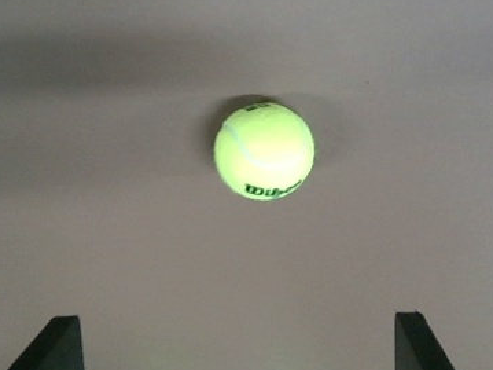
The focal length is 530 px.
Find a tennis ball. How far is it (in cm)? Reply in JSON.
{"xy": [262, 150], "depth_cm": 34.7}
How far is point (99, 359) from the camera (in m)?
0.51
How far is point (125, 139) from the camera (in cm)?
39.1
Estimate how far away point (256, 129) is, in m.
0.35
